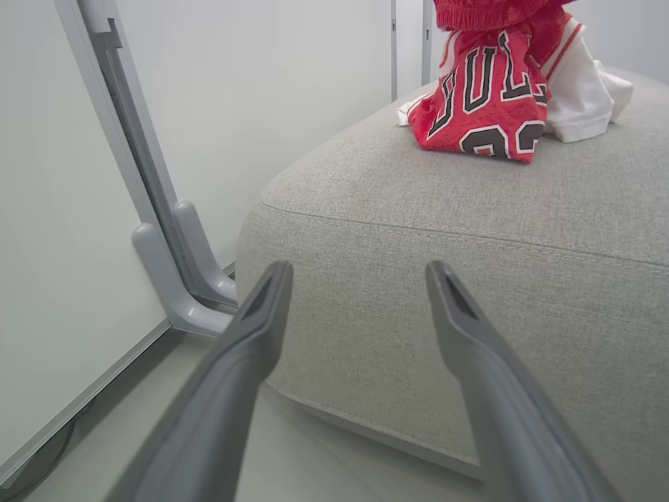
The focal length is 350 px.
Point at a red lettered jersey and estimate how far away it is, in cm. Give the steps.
Location: (479, 116)
Edges: (472, 152), (488, 32)
Size in pixels = √((488 − 472)² + (152 − 32)²) = 121 px
True size ≈ 10.3 cm
Distance from the camera = focal length × true size ÷ size in pixels = 350 × 10.3 ÷ 121 = 29.8 cm
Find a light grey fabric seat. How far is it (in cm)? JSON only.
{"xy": [635, 249], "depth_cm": 21.2}
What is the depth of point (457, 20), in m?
0.291
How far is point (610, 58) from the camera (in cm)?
99.9
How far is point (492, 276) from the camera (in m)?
0.236
